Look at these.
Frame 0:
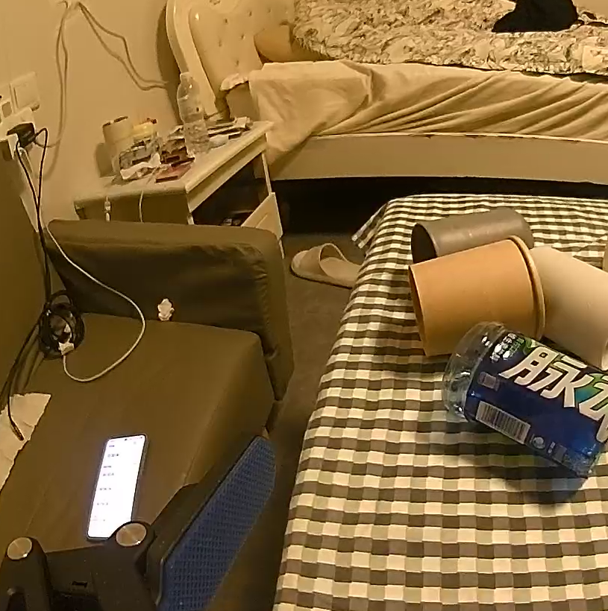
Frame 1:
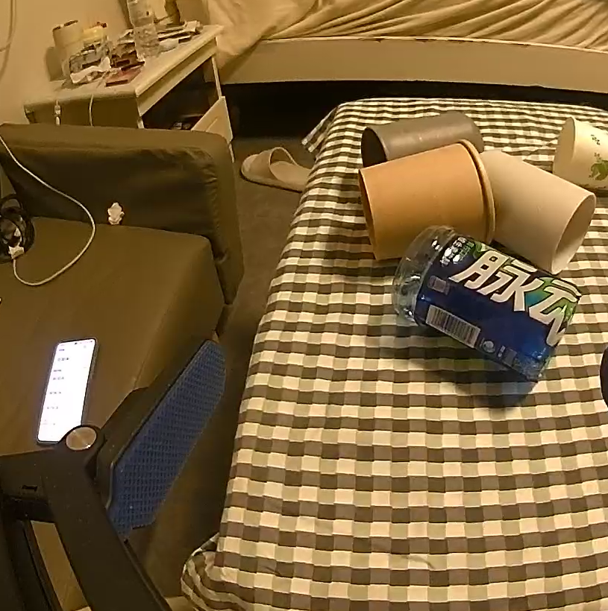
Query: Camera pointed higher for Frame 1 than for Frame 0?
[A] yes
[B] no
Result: B
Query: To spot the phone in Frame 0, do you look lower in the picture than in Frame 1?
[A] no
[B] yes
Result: B
